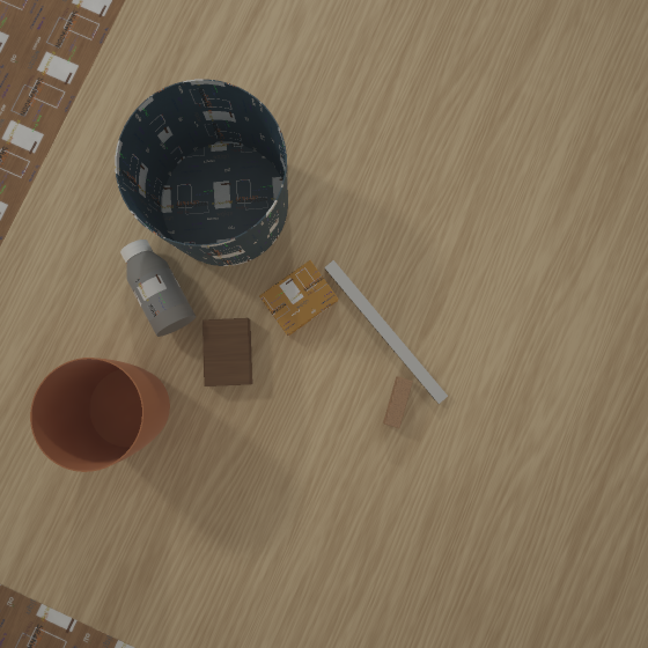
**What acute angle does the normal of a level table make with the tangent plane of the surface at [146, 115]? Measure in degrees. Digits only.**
3

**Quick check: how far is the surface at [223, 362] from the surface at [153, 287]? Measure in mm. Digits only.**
103

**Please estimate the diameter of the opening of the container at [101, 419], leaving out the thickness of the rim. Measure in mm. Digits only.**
95

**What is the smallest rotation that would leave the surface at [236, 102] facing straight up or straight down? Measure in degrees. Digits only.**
87

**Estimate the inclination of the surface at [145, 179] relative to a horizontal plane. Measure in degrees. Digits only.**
87

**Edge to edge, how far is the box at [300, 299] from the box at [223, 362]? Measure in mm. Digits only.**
22

